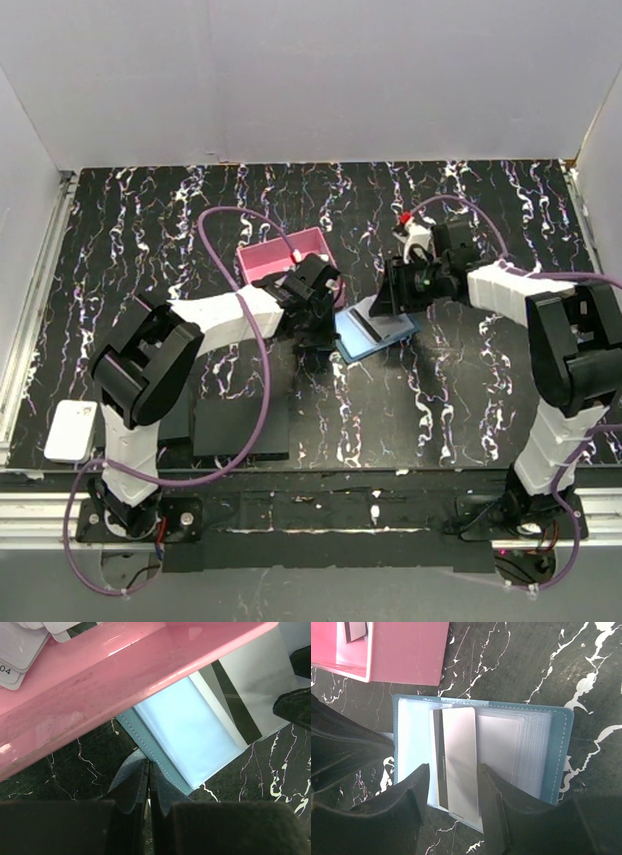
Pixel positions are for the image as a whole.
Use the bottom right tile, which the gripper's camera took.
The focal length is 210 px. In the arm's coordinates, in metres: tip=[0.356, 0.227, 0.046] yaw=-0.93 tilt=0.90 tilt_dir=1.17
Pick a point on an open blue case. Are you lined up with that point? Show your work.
Open blue case: pixel (558, 748)
Going straight down, the gripper lands at: (461, 764)
Gap right in the picture ≈ 0.064 m
Gap up in the picture ≈ 0.014 m
Picture right, in the arm's axes = (cos(yaw), sin(yaw)) = (cos(-0.93), sin(-0.93)) = (0.598, -0.802)
Picture up, in the arm's axes = (-sin(yaw), cos(yaw)) = (0.802, 0.598)
Move = gap right * picture right + gap up * picture up = 0.064 * (0.598, -0.802) + 0.014 * (0.802, 0.598) = (0.050, -0.043) m
Goal = tip + move = (0.356, 0.227) + (0.050, -0.043) = (0.406, 0.184) m
Length of the move = sqrt(0.050^2 + (-0.043)^2) = 0.066 m
Lined up (within 0.02 m)? 0.066 >= 0.02, so no
